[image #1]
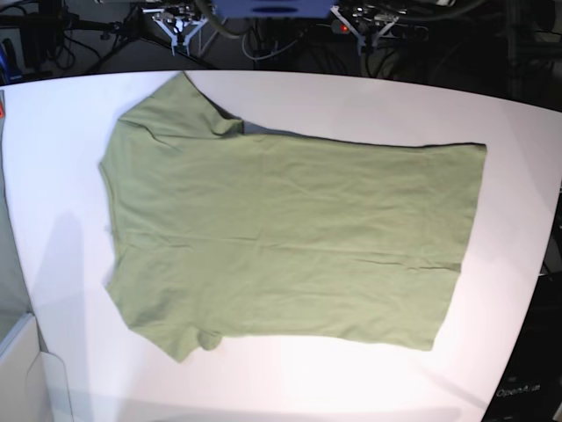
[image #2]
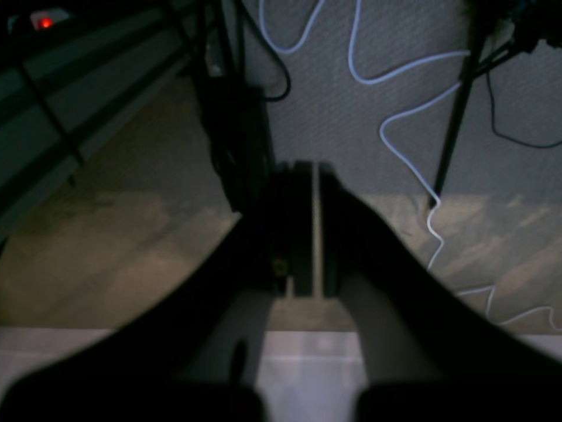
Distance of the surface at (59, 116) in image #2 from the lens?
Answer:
about 21.7 cm
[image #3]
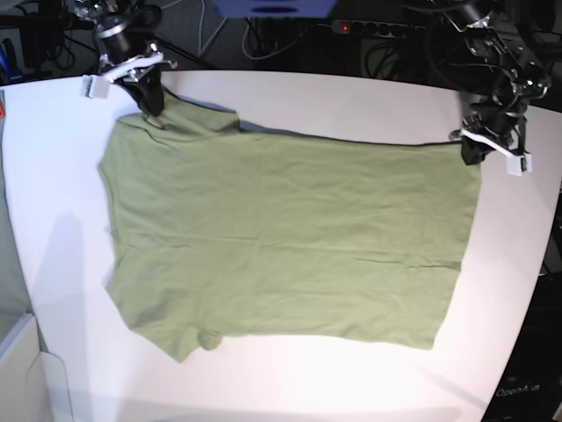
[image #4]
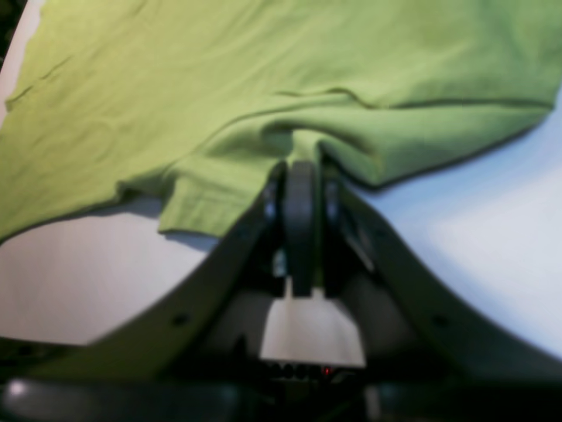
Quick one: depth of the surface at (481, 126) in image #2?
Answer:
about 63.5 cm
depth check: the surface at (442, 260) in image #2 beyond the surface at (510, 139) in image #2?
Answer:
yes
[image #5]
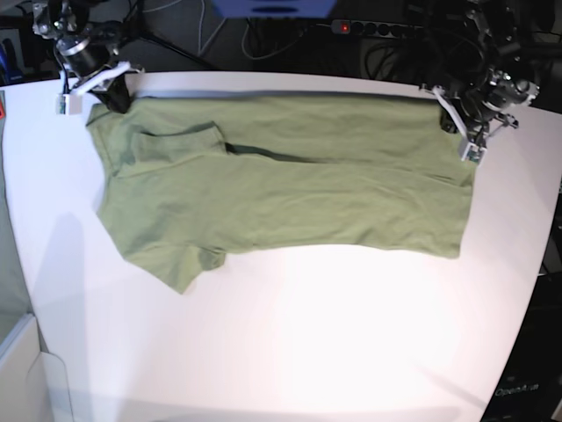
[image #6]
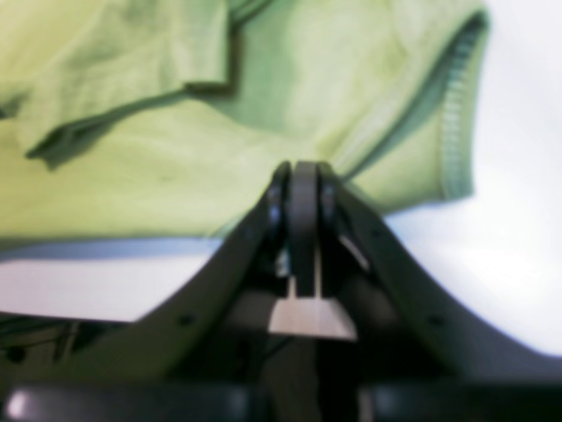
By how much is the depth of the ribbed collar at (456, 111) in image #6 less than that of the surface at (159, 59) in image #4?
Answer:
15.3 cm
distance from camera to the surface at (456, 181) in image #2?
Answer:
about 72.0 cm
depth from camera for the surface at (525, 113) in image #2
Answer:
about 61.4 cm
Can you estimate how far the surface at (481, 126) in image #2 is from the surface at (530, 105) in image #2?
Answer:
about 10.1 cm
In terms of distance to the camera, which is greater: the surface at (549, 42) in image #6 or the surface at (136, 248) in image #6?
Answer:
the surface at (136, 248) in image #6
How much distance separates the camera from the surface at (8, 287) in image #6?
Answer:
about 20.0 cm
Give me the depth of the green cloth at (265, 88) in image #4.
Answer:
about 17.7 cm
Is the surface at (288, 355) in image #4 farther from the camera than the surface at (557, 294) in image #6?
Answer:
yes
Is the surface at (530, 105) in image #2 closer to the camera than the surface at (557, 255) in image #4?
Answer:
no
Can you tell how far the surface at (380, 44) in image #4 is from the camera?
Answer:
about 13.1 cm
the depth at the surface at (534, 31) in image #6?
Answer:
about 10.1 cm
